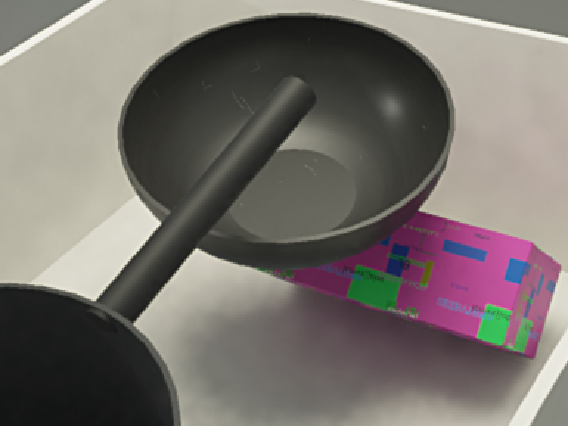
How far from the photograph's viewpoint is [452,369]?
2.922 feet

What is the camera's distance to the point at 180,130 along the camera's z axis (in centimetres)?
87.5

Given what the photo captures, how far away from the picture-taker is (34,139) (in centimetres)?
92.0

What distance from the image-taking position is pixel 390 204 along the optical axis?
2.752 ft

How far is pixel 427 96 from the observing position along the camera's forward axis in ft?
2.785

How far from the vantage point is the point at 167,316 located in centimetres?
93.2

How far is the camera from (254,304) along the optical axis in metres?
0.945

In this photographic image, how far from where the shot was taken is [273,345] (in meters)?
0.907
